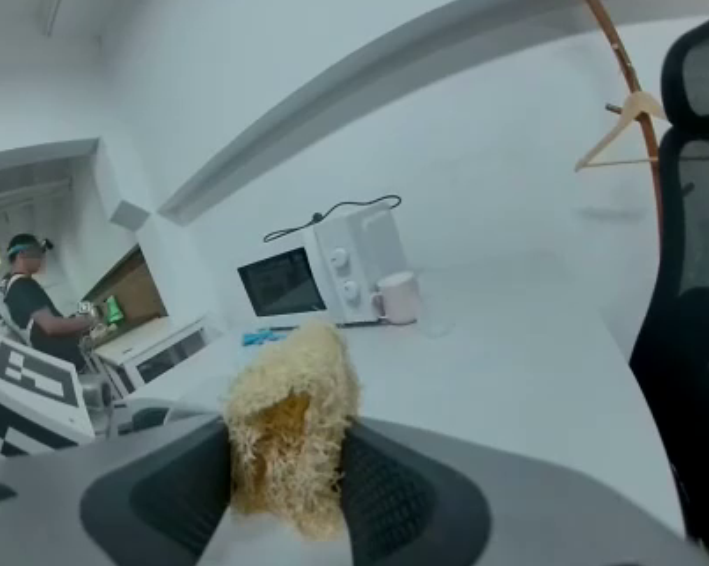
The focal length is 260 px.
Q1. Which is closer to where the photo was taken from, pixel (261, 176) or the straw-coloured loofah scrubber at pixel (289, 429)? Use a full sentence.
A1. Pixel (261, 176) and the straw-coloured loofah scrubber at pixel (289, 429) differ in depth, and the closer of them is the straw-coloured loofah scrubber at pixel (289, 429).

Q2. Under 150 cm from the camera, pixel (287, 159)? Yes or no?
A2. Yes

Q3. How far does pixel (421, 141) lie from the point of view of this shot in cm? Tell me briefly.
A3. Looking through the camera, pixel (421, 141) is about 85.7 cm away.

Q4. I'd like the distance from the camera to pixel (50, 329). Give it in cm. Tell me briefly.
A4. Pixel (50, 329) lies at roughly 81.8 cm from the camera.

Q5. please estimate depth for pixel (257, 141)
Give it in cm. Use a full sentence.
A5. Relative to the camera, pixel (257, 141) sits at a depth of 106.7 cm.

